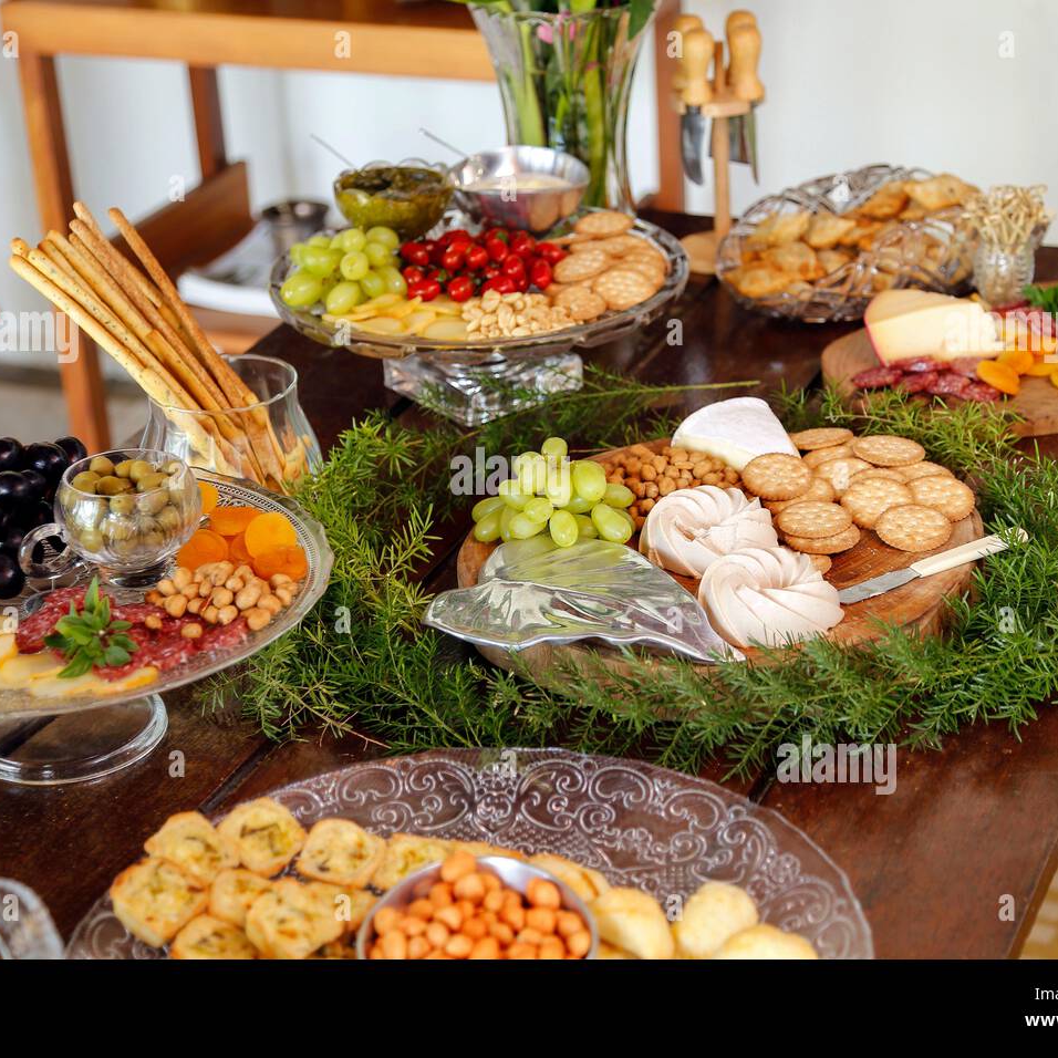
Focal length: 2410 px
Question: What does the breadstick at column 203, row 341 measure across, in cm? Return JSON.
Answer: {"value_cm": 1.4}

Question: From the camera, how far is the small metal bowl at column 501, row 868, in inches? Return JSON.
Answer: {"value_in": 51.4}

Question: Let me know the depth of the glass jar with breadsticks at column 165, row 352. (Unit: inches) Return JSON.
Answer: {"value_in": 68.3}

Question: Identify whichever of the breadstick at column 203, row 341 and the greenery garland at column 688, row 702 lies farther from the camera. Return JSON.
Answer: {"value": "breadstick"}

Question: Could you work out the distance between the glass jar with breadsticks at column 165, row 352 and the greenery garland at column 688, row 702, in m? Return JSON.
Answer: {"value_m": 0.493}

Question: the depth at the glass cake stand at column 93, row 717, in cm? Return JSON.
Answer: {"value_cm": 156.0}

